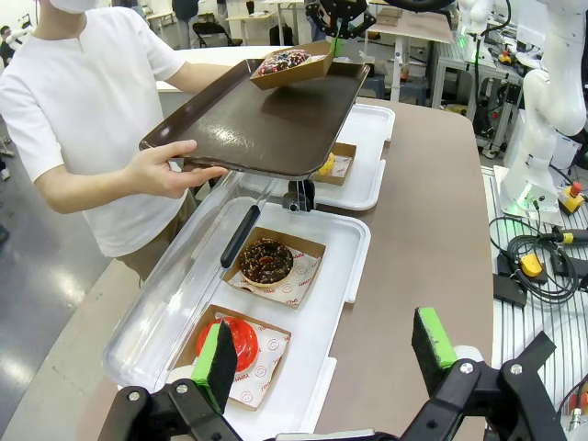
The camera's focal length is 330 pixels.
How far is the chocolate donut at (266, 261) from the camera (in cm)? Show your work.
Actual size ≈ 9.2 cm
Edges: (243, 275), (289, 250)
Apparent size = √((289 - 243)² + (275 - 250)²) = 52 px
Distance = focal length · actual size / apparent size = 330 · 9.2 / 52 = 58.4 cm
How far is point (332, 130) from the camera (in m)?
0.484
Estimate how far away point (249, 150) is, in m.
0.482
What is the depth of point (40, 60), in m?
0.402
